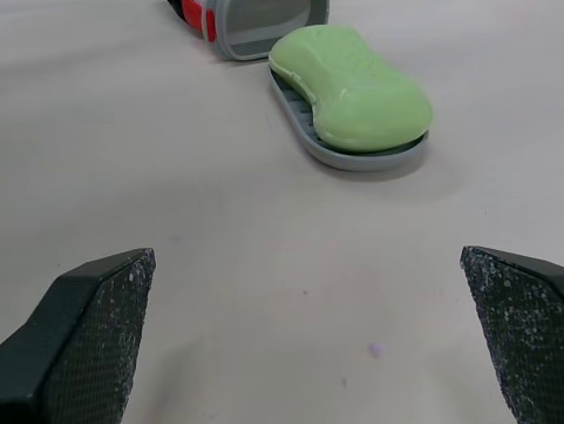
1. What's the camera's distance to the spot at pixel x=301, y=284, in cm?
13.7 cm
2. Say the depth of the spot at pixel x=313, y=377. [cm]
11.5 cm
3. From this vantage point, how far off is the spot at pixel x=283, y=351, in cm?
12.0 cm
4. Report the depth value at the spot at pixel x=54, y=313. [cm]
6.6 cm
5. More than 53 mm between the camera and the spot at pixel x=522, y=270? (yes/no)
yes
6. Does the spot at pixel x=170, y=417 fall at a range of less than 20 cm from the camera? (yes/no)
yes
